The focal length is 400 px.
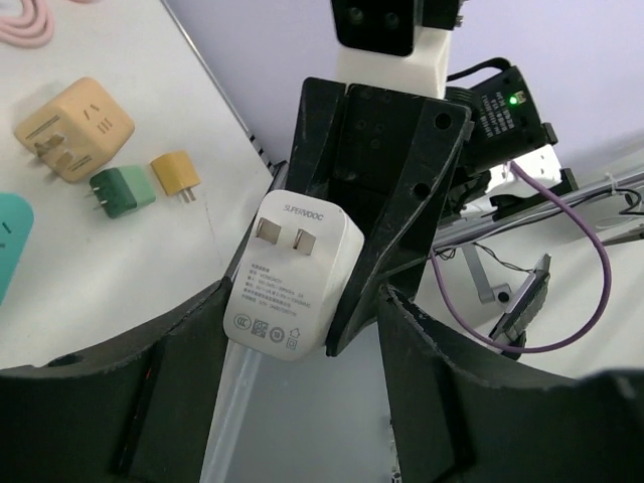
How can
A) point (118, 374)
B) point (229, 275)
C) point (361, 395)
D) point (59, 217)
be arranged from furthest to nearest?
point (361, 395)
point (229, 275)
point (59, 217)
point (118, 374)

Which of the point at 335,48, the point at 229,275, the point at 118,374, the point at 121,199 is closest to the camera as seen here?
the point at 118,374

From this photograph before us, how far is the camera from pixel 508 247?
2.719 feet

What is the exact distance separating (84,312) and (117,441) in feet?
0.94

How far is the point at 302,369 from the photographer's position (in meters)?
0.57

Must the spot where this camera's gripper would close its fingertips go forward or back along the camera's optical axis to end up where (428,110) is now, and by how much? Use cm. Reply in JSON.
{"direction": "forward", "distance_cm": 2.6}

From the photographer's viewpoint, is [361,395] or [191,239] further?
[361,395]

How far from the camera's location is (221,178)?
566mm

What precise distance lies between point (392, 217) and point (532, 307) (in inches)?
25.37

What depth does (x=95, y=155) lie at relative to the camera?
0.32m

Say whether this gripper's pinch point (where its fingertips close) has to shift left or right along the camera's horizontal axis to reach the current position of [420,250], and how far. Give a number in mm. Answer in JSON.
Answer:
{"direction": "right", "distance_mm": 55}

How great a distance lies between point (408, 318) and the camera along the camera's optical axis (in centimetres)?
10.6

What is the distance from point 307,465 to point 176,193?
0.38 meters

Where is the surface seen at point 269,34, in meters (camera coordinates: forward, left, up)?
(0.665, 0.087, 0.356)

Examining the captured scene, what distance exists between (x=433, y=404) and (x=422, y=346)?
0.042ft

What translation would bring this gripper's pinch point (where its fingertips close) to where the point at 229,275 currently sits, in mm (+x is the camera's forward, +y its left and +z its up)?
(346, 108, -21)

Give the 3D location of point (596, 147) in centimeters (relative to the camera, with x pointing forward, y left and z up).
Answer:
(70.2, -49.7, 17.4)

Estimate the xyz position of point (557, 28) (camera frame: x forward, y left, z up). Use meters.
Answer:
(0.601, -0.367, 0.333)

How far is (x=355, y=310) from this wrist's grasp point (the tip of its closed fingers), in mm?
23

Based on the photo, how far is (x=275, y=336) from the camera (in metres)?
0.13

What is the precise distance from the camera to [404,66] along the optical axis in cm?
19.8

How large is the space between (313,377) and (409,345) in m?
0.52

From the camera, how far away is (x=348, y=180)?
8.30 inches

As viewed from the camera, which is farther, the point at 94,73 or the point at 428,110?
the point at 94,73

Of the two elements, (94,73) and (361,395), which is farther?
(361,395)

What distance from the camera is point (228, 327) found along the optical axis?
0.434 feet

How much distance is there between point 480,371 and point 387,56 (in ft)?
0.57
